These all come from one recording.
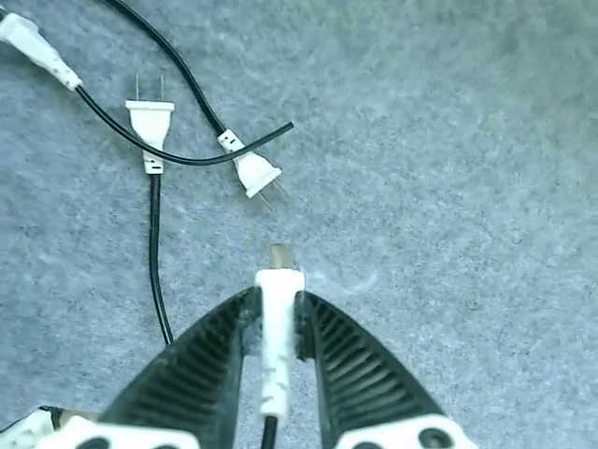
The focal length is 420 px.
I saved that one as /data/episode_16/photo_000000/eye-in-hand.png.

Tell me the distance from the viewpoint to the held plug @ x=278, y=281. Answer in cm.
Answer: 13.2
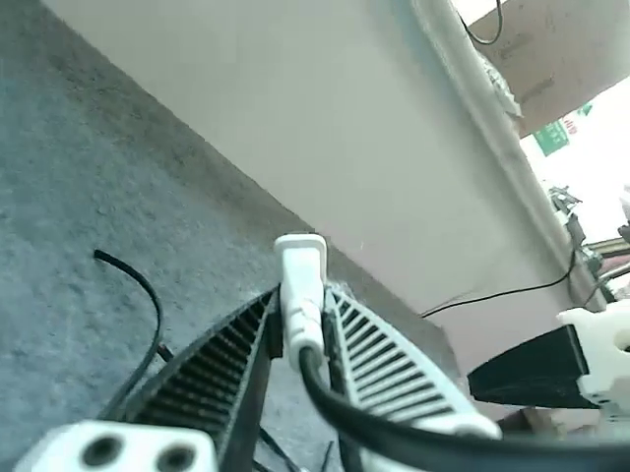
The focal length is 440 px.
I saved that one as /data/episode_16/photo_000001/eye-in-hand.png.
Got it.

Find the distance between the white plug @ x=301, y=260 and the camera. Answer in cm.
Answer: 13.4
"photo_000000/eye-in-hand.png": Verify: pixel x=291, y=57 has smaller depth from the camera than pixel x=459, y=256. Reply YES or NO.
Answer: YES
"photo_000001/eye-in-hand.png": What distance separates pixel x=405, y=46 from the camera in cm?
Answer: 43.0
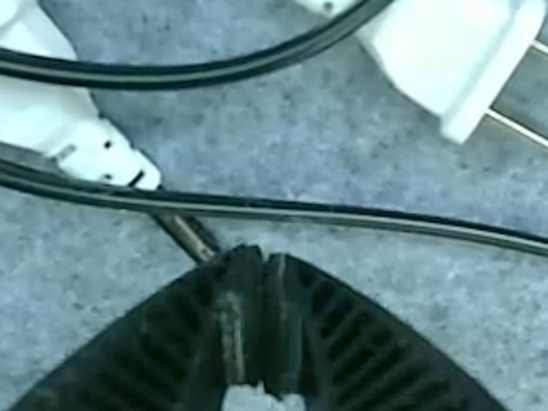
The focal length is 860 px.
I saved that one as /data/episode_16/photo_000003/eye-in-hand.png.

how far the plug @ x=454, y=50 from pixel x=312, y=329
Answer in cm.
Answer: 4.6
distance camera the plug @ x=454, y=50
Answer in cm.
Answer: 12.5
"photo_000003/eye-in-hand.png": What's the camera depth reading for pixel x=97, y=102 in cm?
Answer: 14.3
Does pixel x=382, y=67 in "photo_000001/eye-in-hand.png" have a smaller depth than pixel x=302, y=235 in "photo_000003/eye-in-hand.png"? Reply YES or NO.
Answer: NO
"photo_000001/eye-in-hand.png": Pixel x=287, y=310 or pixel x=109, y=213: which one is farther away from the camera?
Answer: pixel x=109, y=213
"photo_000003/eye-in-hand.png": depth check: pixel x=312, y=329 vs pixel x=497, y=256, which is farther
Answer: pixel x=497, y=256
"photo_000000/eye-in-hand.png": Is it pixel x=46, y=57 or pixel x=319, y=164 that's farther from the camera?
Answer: pixel x=319, y=164
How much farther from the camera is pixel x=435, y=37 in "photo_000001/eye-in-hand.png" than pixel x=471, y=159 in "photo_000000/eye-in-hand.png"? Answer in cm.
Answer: 13.1
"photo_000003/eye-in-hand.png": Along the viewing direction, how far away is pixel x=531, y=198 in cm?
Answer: 14.8
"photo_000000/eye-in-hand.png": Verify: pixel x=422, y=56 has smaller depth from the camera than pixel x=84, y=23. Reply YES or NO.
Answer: NO
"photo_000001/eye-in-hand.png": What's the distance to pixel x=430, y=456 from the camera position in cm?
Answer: 6.8
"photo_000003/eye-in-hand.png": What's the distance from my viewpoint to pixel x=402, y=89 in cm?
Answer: 12.9
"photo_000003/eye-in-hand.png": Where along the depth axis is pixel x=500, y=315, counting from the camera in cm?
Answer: 16.2
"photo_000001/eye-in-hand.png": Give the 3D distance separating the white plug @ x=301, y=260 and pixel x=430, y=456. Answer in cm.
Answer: 7.4
